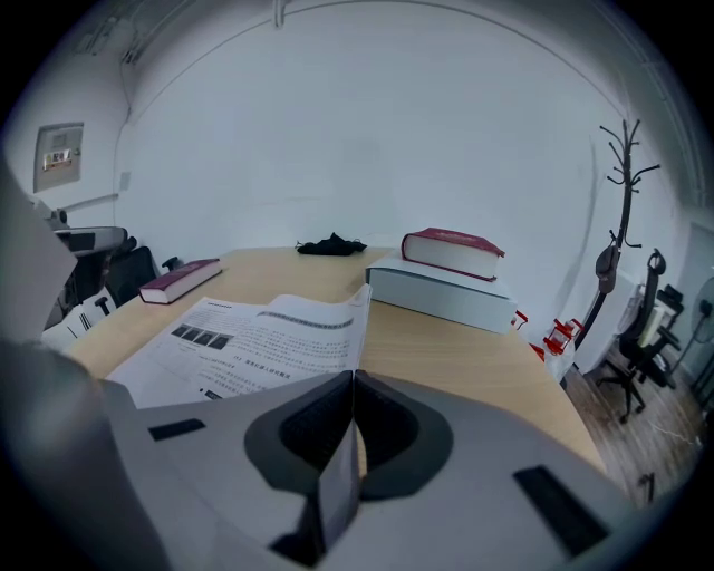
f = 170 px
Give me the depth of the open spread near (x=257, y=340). 188 mm or so.
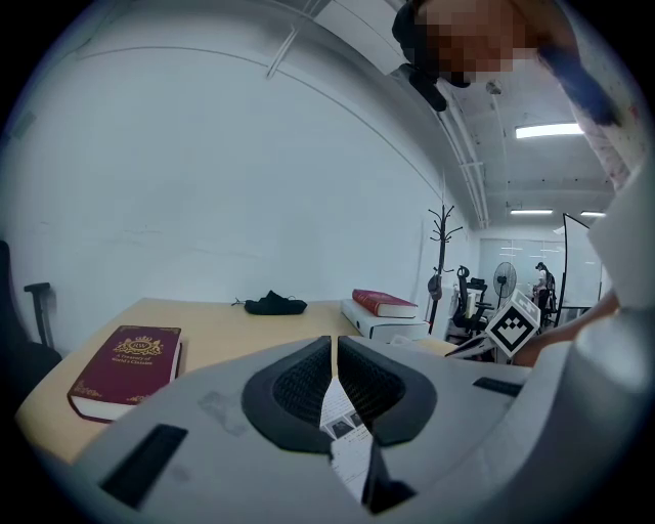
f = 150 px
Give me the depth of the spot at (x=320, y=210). 803 mm or so.
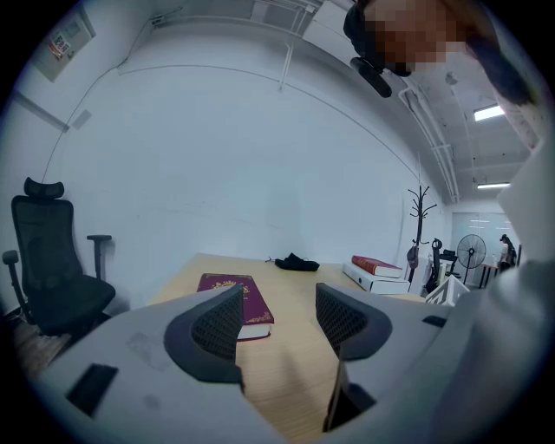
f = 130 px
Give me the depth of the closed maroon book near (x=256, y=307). 248 mm or so.
